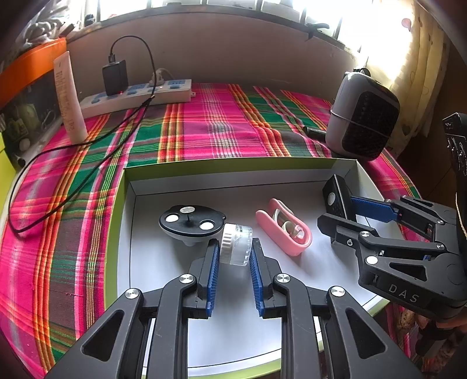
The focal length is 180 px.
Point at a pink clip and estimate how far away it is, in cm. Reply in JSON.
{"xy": [289, 232], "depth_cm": 13.2}
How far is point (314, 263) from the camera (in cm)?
13.0
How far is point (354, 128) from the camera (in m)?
0.190
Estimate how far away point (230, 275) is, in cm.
11.8
